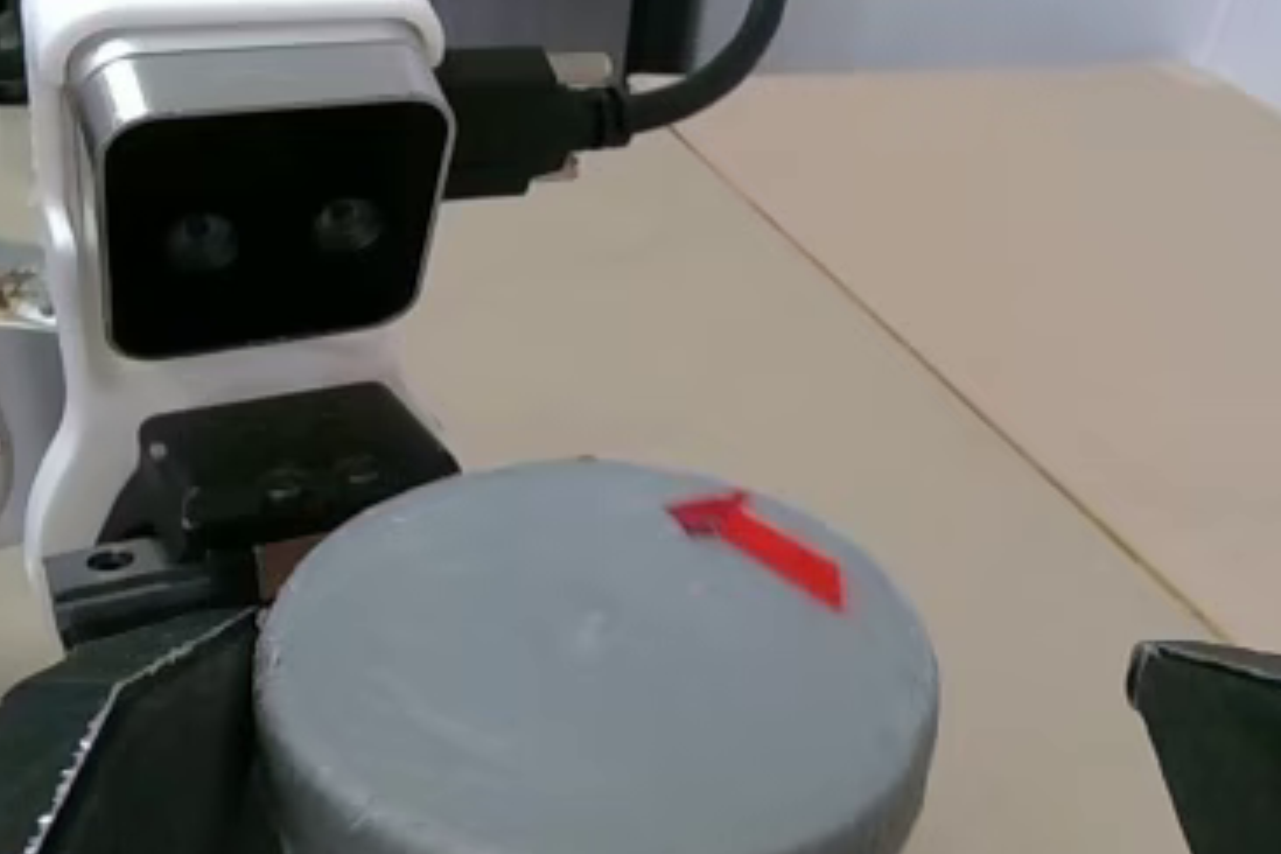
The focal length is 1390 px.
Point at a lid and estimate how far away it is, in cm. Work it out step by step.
Pixel: (586, 733)
Edge pixels: (260, 719), (936, 719)
Span in pixels = 936 − 260 = 676 px
Physical span ≈ 4.6 cm
Distance = focal length × physical span ÷ span in pixels = 1390 × 4.6 ÷ 676 = 9.5 cm
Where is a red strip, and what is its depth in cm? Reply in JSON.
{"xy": [712, 516], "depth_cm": 11.4}
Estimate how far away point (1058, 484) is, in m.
0.488
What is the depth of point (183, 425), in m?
0.184
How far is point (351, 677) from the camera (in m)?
0.095
